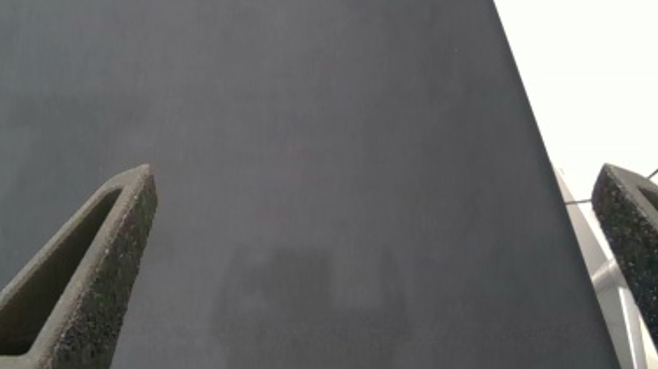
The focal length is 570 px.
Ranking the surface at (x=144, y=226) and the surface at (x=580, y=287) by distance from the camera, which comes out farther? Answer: The surface at (x=580, y=287) is more distant.
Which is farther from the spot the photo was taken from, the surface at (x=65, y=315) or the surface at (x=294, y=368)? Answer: That's the surface at (x=294, y=368).
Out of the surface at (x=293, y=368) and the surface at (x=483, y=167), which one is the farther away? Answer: That's the surface at (x=483, y=167).
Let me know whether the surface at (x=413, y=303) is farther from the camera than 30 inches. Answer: No
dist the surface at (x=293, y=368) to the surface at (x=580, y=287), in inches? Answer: 8.7 inches or so.
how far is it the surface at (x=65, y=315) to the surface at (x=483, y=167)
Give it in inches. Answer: Straight line: 16.7 inches.
